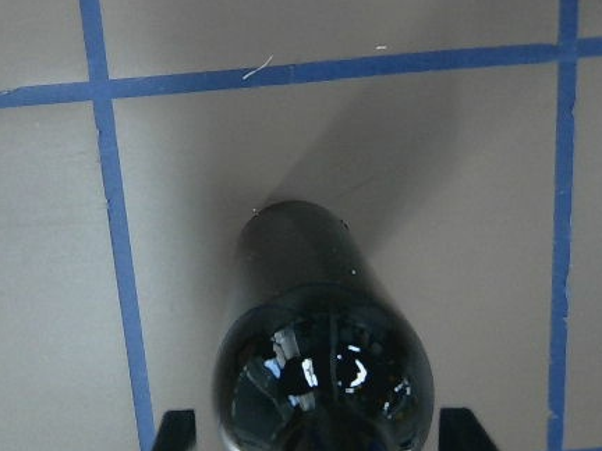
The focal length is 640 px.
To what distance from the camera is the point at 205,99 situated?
0.33 metres

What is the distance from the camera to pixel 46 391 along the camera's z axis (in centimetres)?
36.6

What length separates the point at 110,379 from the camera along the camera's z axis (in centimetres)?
36.7

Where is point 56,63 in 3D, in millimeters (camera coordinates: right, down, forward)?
(-125, -83, 320)

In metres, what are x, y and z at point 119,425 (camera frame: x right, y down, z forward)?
(-0.106, 0.117, 0.375)

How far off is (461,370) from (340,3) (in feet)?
0.71

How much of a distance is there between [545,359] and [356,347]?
0.23 m

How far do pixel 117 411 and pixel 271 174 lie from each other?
16.5 cm

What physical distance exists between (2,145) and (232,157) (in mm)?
120

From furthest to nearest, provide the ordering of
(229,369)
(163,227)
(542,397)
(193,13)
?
(542,397) > (163,227) > (193,13) > (229,369)

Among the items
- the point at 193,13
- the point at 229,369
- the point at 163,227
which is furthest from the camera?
the point at 163,227

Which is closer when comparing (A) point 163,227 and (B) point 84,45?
(B) point 84,45

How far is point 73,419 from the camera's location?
1.220 ft

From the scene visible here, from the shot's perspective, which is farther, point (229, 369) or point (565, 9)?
point (565, 9)

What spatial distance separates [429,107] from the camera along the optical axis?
34.0 cm

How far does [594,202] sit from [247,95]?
0.646ft

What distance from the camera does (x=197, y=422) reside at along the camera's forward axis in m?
0.38

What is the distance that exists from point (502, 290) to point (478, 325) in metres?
0.02

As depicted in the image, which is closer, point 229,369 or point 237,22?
point 229,369

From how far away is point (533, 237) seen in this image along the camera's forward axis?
0.36 metres

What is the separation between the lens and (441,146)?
34.5cm

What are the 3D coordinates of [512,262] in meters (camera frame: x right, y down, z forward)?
(0.117, 0.020, 0.365)

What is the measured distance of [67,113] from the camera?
1.073ft
